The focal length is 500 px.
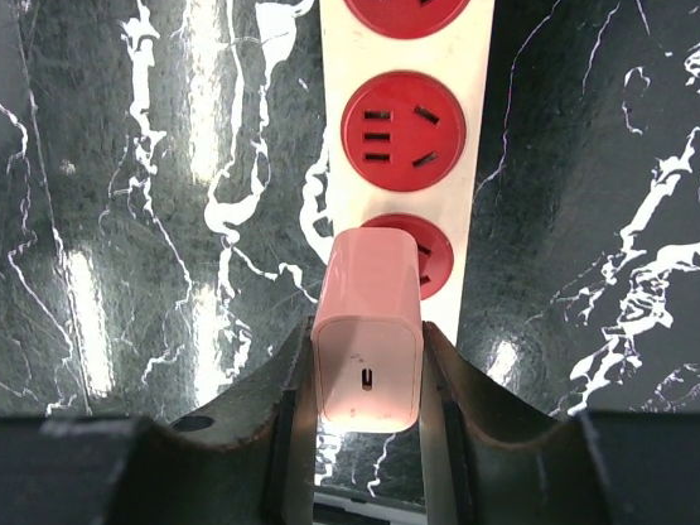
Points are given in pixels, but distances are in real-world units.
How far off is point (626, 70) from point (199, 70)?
0.466 ft

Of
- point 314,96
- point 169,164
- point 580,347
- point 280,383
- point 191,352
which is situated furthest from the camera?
point 191,352

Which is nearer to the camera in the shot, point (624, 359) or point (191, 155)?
point (191, 155)

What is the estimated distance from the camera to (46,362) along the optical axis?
0.275 m

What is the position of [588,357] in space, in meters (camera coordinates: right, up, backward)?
(0.110, -0.044, -0.221)

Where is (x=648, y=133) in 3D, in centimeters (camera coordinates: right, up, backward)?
(10.2, 4.4, -16.2)

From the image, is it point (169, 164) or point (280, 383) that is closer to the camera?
point (280, 383)

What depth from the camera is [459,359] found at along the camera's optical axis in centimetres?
10.6

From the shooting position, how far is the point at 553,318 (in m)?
0.211

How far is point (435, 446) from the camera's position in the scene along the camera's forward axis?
0.301ft

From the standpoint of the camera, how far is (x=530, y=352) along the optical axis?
224 mm

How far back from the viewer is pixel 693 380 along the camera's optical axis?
8.64 inches

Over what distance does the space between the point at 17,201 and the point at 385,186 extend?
16.6cm

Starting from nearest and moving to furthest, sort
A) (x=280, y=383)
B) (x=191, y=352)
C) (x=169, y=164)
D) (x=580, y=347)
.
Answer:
(x=280, y=383), (x=169, y=164), (x=580, y=347), (x=191, y=352)

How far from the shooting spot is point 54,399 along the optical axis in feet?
0.963

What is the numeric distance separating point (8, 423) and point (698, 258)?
220mm

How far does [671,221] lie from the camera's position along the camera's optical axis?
178 mm

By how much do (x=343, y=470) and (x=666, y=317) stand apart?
19.5cm

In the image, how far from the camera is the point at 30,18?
0.565 feet

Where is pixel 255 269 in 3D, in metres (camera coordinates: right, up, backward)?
(-0.041, -0.003, -0.219)

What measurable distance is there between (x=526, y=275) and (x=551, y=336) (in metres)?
0.037

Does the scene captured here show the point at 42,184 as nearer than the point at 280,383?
No

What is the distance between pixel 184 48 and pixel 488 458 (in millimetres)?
168
